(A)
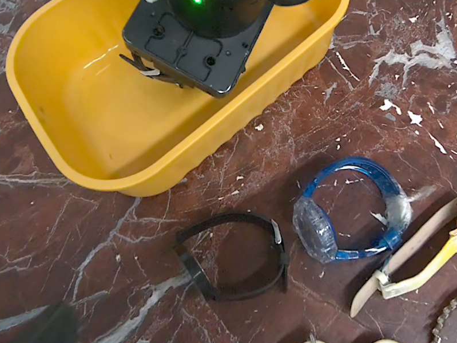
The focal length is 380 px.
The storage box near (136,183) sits 25 centimetres from the camera.
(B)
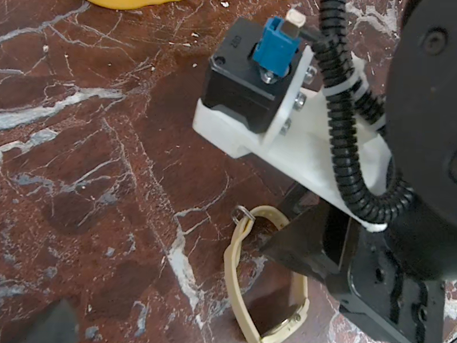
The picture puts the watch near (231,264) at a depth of 25 centimetres.
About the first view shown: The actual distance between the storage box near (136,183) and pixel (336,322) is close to 16 centimetres.
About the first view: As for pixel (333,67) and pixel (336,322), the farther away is pixel (333,67).
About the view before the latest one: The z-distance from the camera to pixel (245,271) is 29 centimetres.
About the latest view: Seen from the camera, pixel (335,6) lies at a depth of 11 centimetres.
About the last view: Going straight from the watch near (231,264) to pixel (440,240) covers 13 centimetres.
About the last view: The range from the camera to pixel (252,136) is 15 centimetres.
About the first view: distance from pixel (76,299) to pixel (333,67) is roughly 26 centimetres
